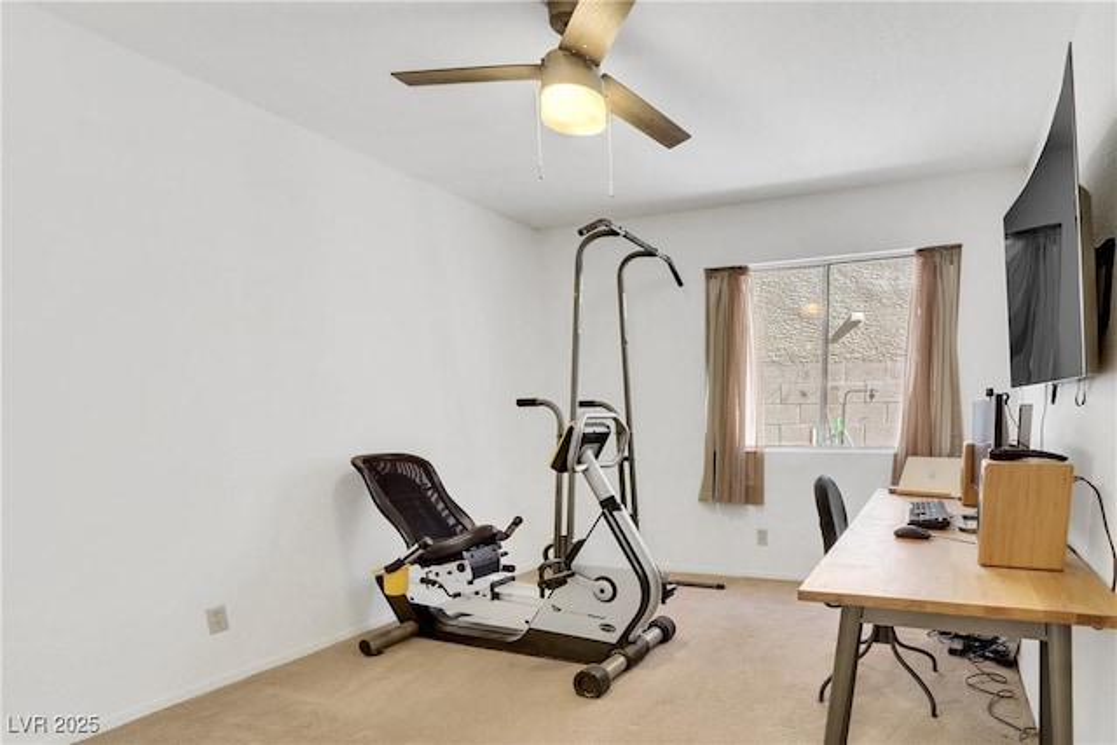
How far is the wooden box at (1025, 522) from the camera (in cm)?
167.6
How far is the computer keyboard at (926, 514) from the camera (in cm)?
241.2
